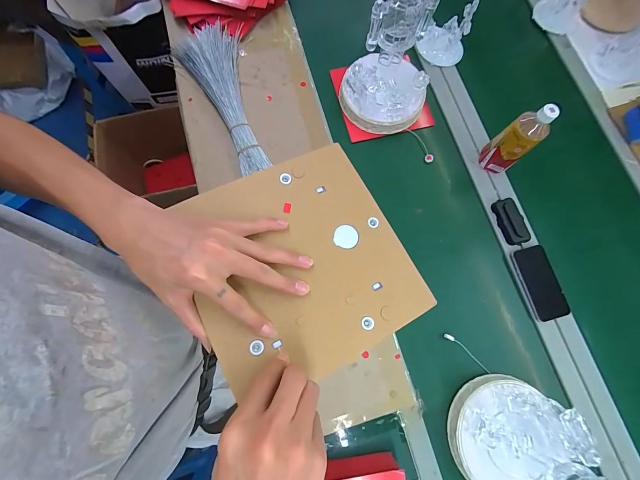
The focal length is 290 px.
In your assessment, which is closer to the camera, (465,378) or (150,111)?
(465,378)

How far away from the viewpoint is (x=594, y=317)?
2.450 feet

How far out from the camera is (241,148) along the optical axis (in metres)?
0.658

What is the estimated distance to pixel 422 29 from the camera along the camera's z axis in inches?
22.30

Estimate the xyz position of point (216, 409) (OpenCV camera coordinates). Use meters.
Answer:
(-0.151, 0.249, 0.421)

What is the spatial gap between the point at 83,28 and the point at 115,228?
2.989ft

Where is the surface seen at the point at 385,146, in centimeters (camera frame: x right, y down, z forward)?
(16.4, -23.3, 71.8)

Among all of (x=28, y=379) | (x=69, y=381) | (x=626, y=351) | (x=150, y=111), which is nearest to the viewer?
(x=28, y=379)

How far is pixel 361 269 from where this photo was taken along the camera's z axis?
305 mm

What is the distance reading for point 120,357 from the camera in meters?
0.225

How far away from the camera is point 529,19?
817mm

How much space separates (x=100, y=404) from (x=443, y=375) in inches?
23.61

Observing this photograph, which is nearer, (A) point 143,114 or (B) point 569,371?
(B) point 569,371

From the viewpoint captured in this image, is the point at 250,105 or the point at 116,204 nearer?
the point at 116,204

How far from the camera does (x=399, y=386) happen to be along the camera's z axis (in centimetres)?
58.0

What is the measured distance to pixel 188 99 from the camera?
717 mm

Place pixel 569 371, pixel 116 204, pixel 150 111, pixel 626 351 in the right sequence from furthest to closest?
pixel 150 111 > pixel 626 351 > pixel 569 371 > pixel 116 204

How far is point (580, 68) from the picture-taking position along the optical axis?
79.0cm

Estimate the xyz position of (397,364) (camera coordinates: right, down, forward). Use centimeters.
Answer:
(16.0, 25.8, 59.3)

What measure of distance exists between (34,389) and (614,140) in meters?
1.170

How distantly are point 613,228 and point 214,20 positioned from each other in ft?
3.815

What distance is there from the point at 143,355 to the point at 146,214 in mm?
122

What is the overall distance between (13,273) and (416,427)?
25.61 inches
